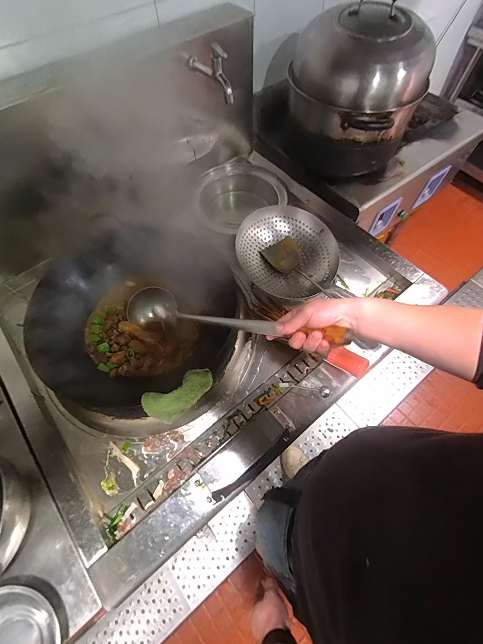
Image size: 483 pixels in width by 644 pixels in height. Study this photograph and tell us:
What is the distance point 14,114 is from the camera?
589mm

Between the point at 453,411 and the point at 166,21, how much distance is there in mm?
1937

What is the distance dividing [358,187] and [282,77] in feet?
1.43

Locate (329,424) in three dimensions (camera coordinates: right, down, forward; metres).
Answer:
(0.429, 0.501, 1.420)

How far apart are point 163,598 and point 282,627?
3.148ft

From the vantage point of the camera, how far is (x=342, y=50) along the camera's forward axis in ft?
2.44

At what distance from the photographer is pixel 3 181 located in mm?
647

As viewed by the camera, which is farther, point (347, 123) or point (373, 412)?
point (373, 412)

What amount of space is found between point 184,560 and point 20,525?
89.8 cm

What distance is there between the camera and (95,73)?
734 millimetres

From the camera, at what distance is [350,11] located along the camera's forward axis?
784 mm

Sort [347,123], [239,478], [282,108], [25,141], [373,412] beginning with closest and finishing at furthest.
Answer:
[239,478], [25,141], [347,123], [282,108], [373,412]

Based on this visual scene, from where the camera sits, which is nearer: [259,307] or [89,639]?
[259,307]

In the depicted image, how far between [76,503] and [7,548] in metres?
0.13

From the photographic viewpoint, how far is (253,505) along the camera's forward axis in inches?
49.85

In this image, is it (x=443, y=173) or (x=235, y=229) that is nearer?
(x=235, y=229)

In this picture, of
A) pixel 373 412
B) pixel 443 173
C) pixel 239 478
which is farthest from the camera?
pixel 373 412

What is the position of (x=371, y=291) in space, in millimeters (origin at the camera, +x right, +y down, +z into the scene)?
(370, -88, 832)

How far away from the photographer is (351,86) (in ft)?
2.54

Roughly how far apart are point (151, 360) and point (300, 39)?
0.98m

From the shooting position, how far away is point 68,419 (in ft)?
2.27

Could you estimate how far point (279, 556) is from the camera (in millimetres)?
551

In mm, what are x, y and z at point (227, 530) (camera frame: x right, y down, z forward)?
(-58, 875, 1224)
